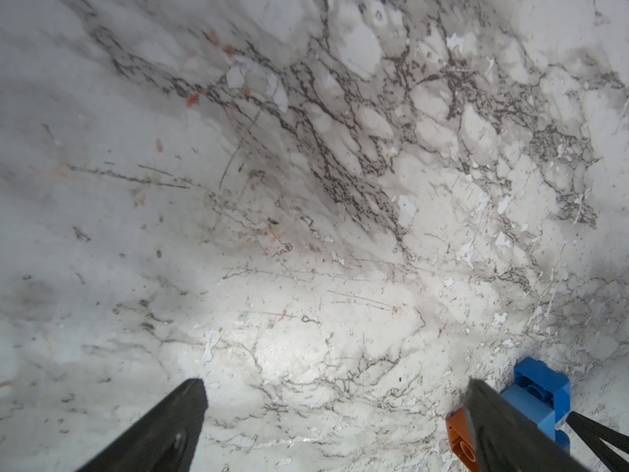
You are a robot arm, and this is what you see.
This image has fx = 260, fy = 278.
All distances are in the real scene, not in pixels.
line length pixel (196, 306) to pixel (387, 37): 15.3 cm
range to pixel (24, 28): 9.3 cm
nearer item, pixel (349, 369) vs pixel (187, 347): Pixel (187, 347)
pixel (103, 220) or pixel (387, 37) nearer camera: Pixel (103, 220)
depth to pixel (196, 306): 12.5 cm
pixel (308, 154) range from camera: 12.9 cm
